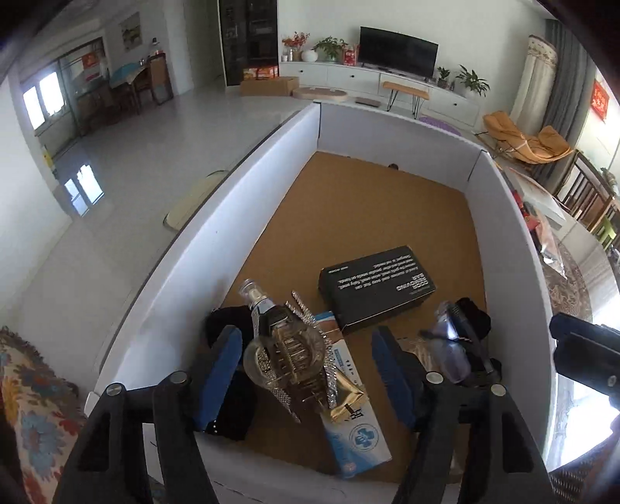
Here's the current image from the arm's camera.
(1) How far does the spot at pixel [231, 182] lie from the point of view of this shot in cm? Tell me briefly.
Solution: 20.6 centimeters or so.
(2) From the viewpoint of this shot, is the black box at [376, 291] under 12 centimeters away? Return a boolean.
Solution: False
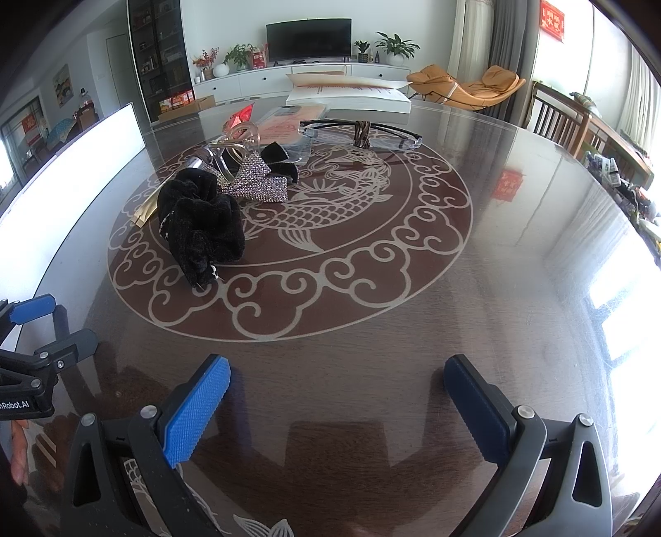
(3) How far does the rhinestone bow at [258, 182] lie from the point of view of this shot in cm? Tell me briefly.
Solution: 17.8 centimeters or so.
(4) From the viewpoint of this shot, is the black scrunchie at [198, 225] under 10 centimeters away? Return a boolean.
Solution: False
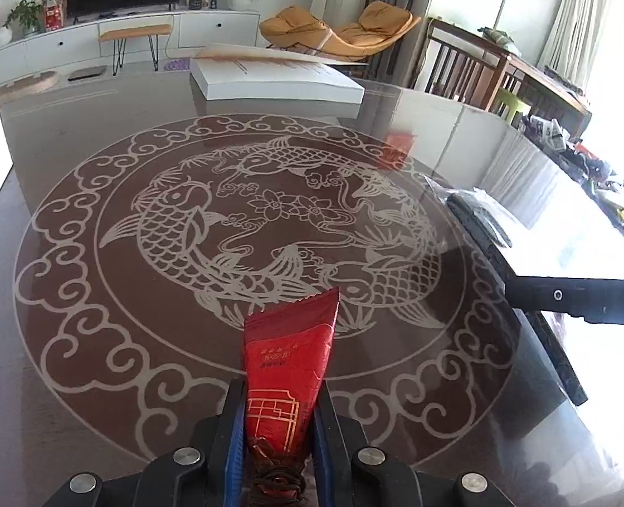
(5) How far does the white book at [277, 77] lie from the point of view of this shot in cm? Tell me briefly.
Solution: 38.7 centimeters or so.
(6) From the viewpoint of this shot, is the koi medallion at [227, 230] under 30 centimeters away? Return a boolean.
Solution: True
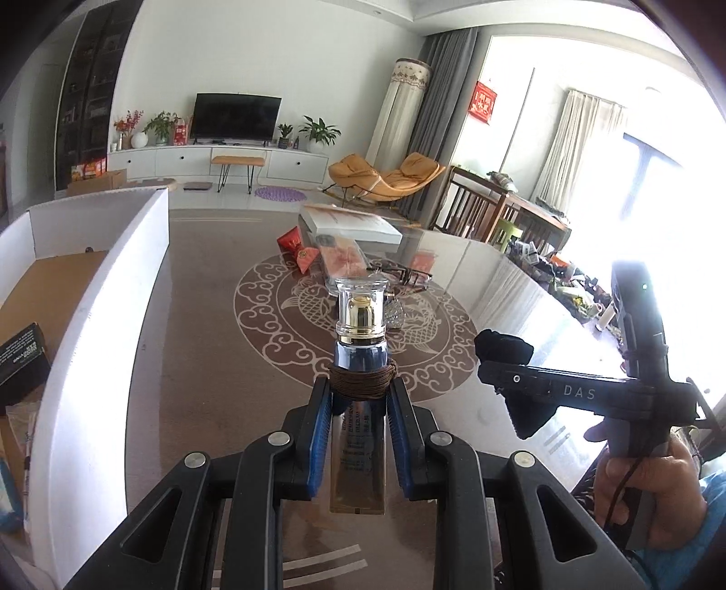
(7) How far does the gold cream tube at [361, 345] lie from the point of view of this shot in cm? Tell me briefly.
Solution: 11.1 centimeters or so.
(8) From the viewpoint of this shot, is the spot at pixel [395, 86] under 390 centimeters away? Return a boolean.
Solution: True
